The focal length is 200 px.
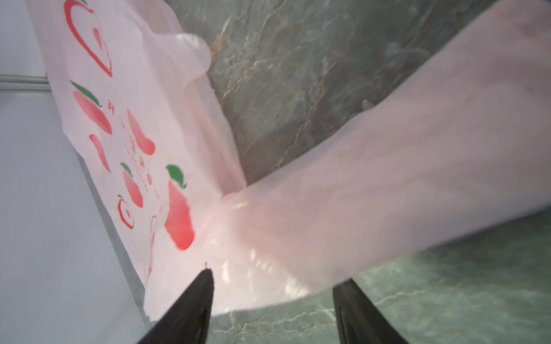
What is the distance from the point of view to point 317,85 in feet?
0.38

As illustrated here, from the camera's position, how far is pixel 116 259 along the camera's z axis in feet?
1.69

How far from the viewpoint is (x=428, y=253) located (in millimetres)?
106

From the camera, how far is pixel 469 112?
0.266ft

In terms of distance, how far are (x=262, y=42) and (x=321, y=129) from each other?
0.220 feet

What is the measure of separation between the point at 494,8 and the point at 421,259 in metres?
0.10

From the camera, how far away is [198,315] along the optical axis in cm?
7.4

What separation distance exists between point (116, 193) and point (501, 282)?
1.160ft

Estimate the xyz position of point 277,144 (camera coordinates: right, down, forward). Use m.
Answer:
(0.001, -0.019, 0.143)

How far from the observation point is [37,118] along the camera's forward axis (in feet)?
1.72

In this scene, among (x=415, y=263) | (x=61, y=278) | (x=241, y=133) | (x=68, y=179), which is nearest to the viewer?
(x=415, y=263)

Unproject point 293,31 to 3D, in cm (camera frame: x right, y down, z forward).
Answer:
(1.1, -7.8, 11.6)

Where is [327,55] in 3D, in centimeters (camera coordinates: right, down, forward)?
(2.9, -6.0, 10.9)

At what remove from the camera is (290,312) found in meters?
0.18

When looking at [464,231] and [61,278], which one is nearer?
[464,231]

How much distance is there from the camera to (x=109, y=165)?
245 millimetres

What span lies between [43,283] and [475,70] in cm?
72.5

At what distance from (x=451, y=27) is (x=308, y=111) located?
0.07 m

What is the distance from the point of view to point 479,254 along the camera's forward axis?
94mm

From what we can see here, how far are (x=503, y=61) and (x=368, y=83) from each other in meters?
0.05

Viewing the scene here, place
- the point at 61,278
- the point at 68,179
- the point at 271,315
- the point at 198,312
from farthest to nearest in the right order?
the point at 68,179
the point at 61,278
the point at 271,315
the point at 198,312

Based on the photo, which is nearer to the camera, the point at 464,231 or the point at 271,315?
the point at 464,231

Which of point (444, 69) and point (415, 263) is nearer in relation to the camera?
point (444, 69)
